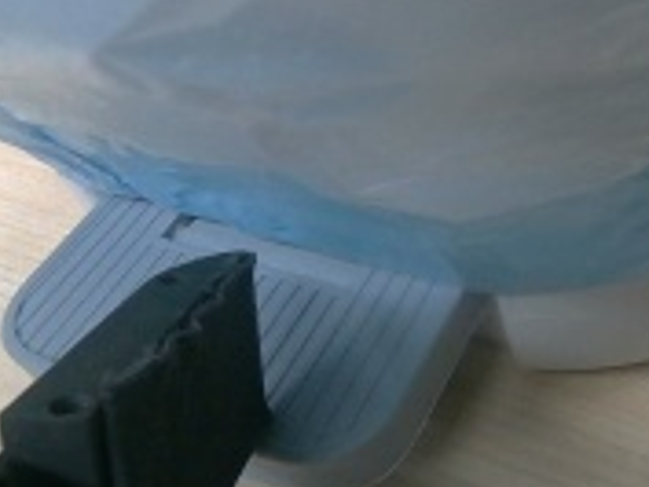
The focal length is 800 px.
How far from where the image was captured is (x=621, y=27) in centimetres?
5.8

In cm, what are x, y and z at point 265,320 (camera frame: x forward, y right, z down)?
(11.6, -0.8, 1.1)

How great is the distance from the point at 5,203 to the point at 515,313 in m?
0.136

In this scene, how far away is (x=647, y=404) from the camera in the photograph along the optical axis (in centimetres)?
12.3

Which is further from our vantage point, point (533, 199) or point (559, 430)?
point (559, 430)

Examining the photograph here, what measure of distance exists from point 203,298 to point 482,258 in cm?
3.4

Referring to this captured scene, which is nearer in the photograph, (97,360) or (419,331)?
(97,360)

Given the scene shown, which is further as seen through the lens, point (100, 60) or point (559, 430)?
point (559, 430)

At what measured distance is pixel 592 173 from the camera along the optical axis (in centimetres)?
7.6

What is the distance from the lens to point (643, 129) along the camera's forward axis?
70 mm

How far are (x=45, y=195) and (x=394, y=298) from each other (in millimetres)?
118

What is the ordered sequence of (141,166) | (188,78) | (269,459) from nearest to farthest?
(188,78), (269,459), (141,166)

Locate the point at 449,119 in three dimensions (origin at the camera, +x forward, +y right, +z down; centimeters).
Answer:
(6.8, 1.1, -1.1)

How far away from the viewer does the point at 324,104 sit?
0.222 ft

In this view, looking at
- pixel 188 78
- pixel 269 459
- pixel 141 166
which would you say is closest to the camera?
pixel 188 78

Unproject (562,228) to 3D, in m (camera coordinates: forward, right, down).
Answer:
(0.087, 0.027, -0.002)

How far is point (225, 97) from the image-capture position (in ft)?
0.229

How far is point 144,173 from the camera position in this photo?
0.379 ft

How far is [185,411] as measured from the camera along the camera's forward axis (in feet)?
0.249

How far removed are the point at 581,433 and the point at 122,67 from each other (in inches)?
3.61

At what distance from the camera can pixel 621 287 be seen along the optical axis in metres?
0.105

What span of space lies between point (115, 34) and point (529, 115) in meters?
0.034

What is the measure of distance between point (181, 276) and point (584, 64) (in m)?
0.048
